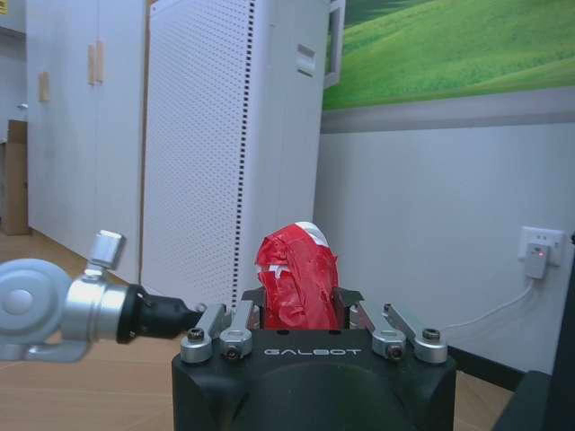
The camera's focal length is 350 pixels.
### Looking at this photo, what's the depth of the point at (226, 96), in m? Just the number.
0.908

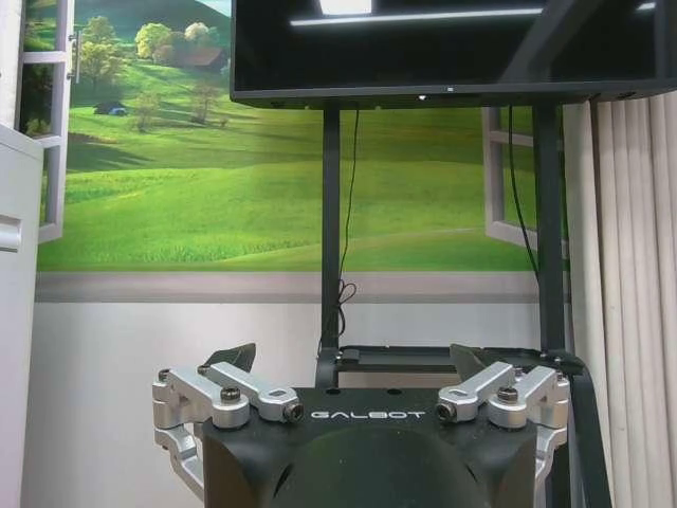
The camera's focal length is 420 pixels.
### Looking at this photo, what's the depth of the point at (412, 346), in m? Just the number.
1.094

